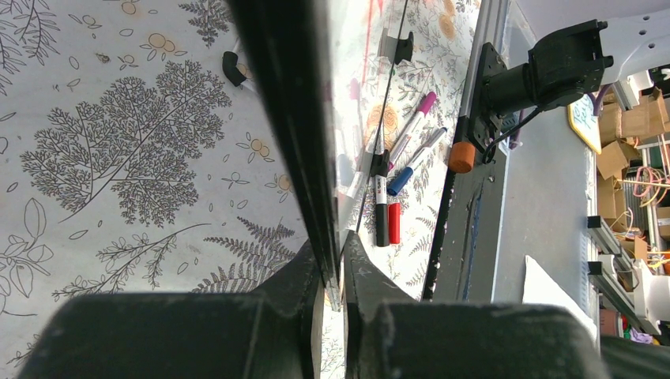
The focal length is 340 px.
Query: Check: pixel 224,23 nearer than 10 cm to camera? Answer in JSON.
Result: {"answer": false}
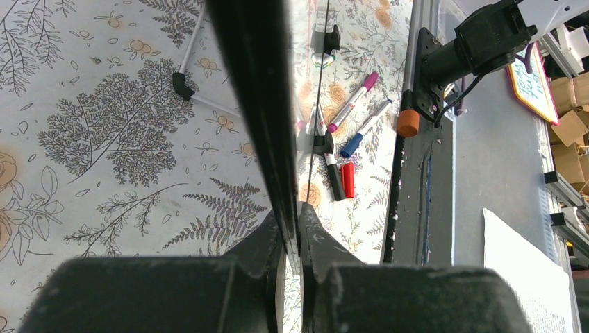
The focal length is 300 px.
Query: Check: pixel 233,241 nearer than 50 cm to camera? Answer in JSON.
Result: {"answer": true}
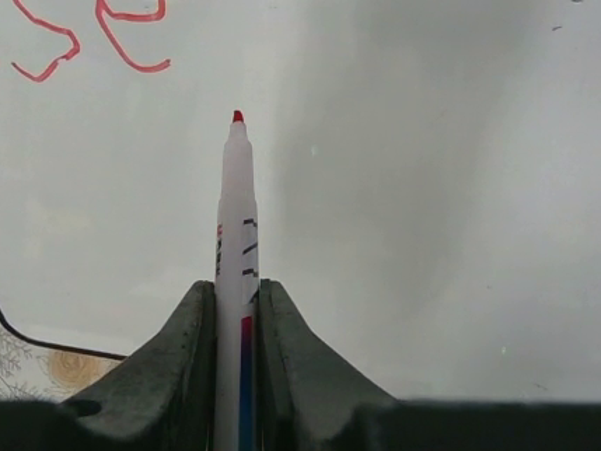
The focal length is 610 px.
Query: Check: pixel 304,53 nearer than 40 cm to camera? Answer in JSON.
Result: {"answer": true}
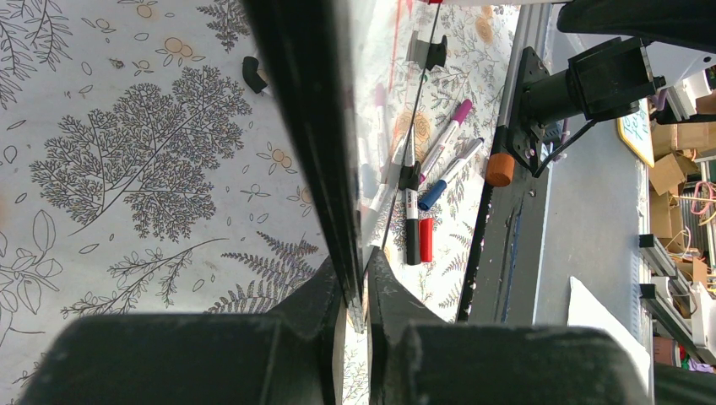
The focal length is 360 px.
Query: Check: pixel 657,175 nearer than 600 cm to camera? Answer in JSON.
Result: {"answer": true}
